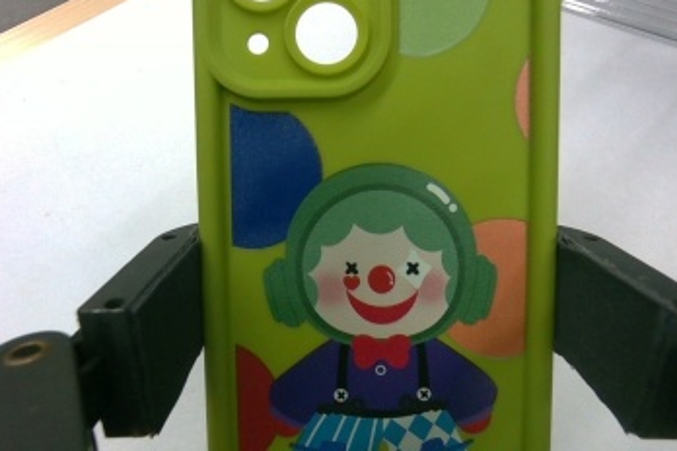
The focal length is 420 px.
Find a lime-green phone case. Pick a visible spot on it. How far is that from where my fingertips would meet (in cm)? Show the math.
Where the fingertips would meet: pixel (374, 246), depth ≈ 11.4 cm
Lime-green phone case: pixel (376, 96), depth ≈ 7.8 cm
Forward = object depth - fingertip depth = 7.8 - 11.4 = -3.6 cm
Right of the fingertips ≈ -0.3 cm
Down from the fingertips ≈ -3.0 cm
Total distance = √(forward² + right² + down²) = √((-3.6)² + (-0.3)² + (-3.0)²) = 4.7 cm
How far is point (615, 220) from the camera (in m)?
0.191
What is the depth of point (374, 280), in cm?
8.0
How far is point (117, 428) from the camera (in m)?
0.065
